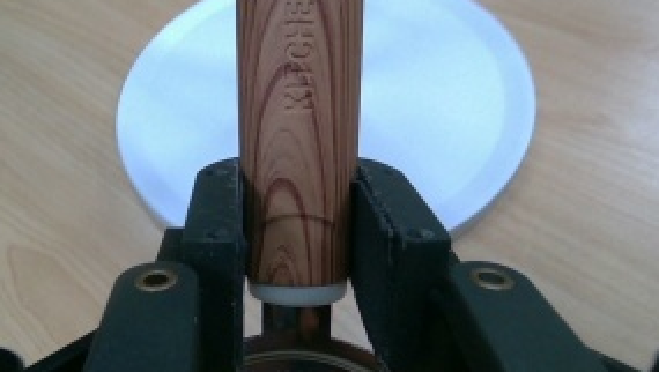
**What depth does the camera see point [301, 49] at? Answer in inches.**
3.5in

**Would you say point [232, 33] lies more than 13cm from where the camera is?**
yep

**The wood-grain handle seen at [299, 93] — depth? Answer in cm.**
9.0cm

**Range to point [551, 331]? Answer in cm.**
6.5cm

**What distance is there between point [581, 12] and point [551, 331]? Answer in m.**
0.284m

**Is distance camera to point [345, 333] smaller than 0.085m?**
nope

